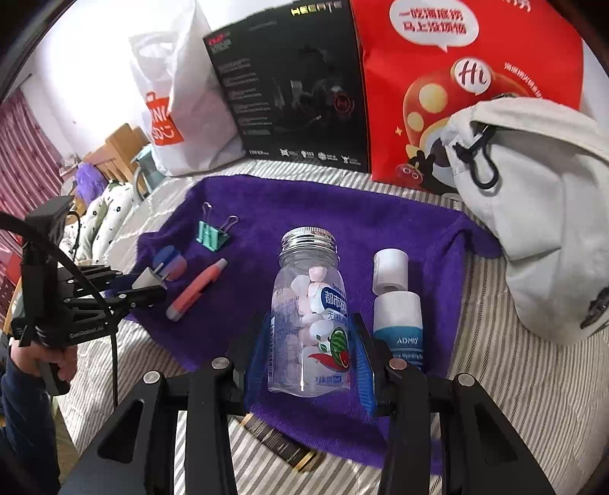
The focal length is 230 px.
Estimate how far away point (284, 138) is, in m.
0.302
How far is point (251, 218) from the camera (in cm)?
27.5
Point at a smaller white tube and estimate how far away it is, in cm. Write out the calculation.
Pixel: (390, 270)
Edge pixels: (373, 272), (408, 272)
Size in pixels = 408 - 373 = 35 px
Real size ≈ 2.7 cm
Depth = focal length * real size / size in pixels = 230 * 2.7 / 35 = 17.7 cm
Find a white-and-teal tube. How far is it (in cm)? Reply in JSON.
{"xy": [398, 324], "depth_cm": 14.1}
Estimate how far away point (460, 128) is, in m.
0.129
